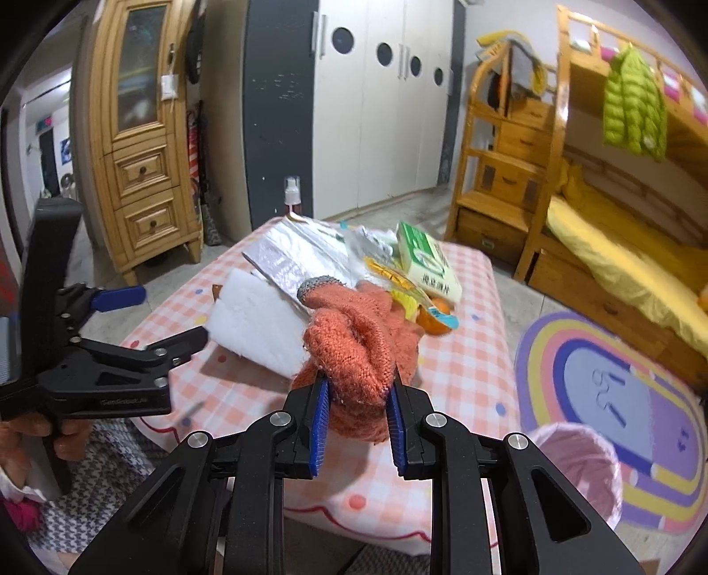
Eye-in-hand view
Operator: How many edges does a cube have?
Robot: Twelve edges
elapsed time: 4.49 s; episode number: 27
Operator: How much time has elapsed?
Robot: The elapsed time is 4.49 s.
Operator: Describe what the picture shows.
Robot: A black gripper holds an orange knitted item over a cluttered table with a checked cloth, while another gripper is held at the left and furniture stands behind.
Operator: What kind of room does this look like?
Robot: A bedroom with a bunk bed
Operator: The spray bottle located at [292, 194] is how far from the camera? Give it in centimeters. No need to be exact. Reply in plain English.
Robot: Maybe 51 cm.
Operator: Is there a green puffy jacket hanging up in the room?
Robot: Yes, a bright green puffy jacket is hanging on the bunk bed.
